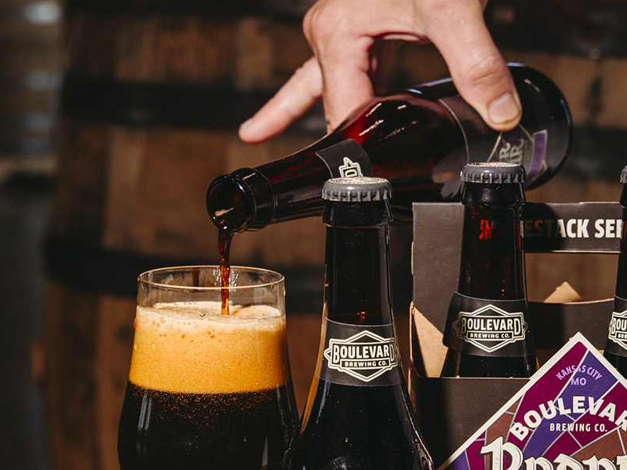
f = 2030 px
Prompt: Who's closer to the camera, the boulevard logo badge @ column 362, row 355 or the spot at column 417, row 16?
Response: The boulevard logo badge @ column 362, row 355.

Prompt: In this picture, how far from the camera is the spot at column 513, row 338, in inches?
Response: About 35.3 in.

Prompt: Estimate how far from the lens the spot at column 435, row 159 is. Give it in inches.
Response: About 40.9 in.

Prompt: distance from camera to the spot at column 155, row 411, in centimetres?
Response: About 87.7 cm.

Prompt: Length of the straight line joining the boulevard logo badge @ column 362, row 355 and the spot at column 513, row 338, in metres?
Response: About 0.097 m.

